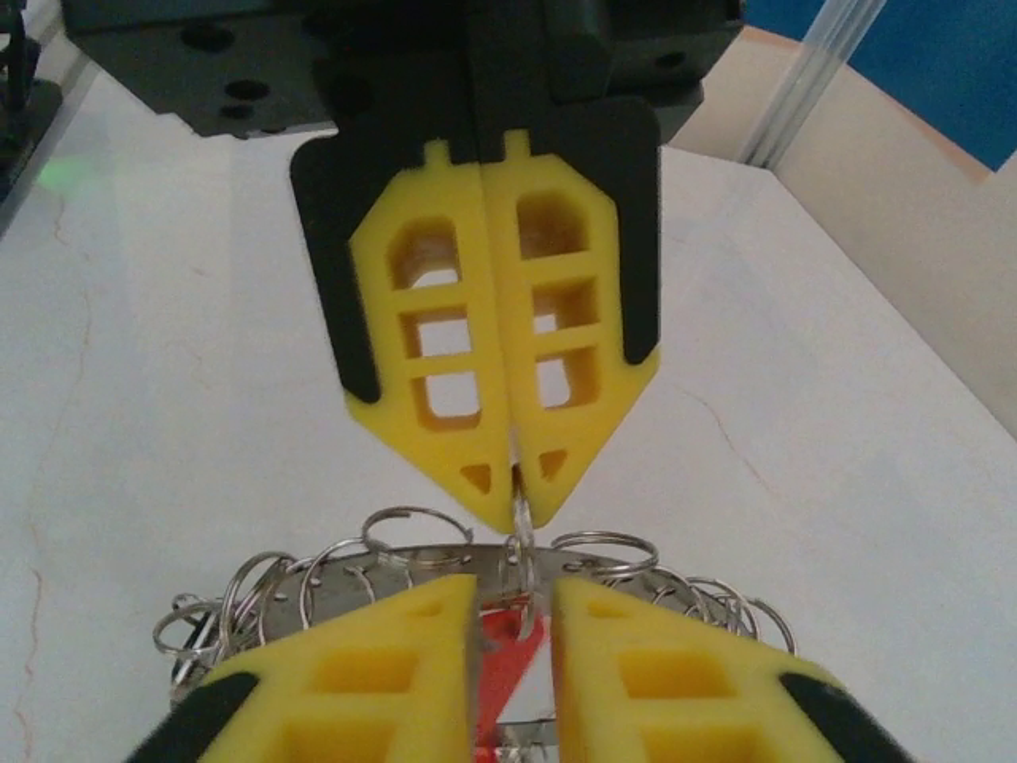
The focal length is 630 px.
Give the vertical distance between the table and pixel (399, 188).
Approx. 20.2 centimeters
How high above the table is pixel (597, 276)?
Approx. 19.8 centimeters
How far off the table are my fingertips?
Approx. 16.2 centimeters
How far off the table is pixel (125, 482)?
Approx. 0.0 centimeters
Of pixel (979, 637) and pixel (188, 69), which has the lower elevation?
Pixel (979, 637)
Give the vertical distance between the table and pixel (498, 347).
Approx. 18.6 centimeters
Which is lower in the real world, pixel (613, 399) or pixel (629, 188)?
Pixel (613, 399)
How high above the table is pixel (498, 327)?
Approx. 18.8 centimeters
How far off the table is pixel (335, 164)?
Approx. 20.3 centimeters
